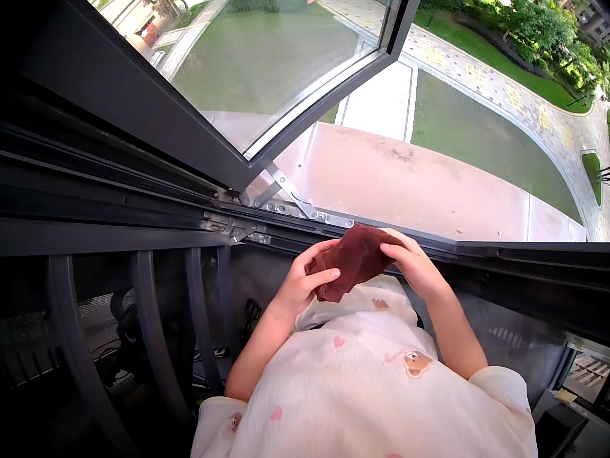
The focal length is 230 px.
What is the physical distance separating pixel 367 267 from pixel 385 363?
14.4 cm

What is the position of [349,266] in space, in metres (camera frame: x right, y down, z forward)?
(0.059, 0.051, 0.309)

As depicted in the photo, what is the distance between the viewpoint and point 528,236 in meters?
1.49

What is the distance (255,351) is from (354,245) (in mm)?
220

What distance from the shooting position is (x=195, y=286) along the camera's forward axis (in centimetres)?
33.9

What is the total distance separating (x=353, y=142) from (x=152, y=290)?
1771 millimetres

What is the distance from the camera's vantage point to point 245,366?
0.31 meters

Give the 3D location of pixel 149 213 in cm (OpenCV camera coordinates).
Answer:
(-26.5, -2.7, 33.3)

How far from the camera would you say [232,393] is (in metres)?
0.29

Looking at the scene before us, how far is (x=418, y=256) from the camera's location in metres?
0.28

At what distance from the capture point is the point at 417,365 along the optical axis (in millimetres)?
187

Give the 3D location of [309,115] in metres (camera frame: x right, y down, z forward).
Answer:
(0.004, -0.217, 0.410)

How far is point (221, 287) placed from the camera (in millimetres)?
462

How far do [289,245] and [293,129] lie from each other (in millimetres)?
235

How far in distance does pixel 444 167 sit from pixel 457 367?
71.64 inches

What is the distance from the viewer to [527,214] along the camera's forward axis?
1.49 metres

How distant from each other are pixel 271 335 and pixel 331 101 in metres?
0.44

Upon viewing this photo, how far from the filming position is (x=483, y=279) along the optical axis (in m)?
0.32
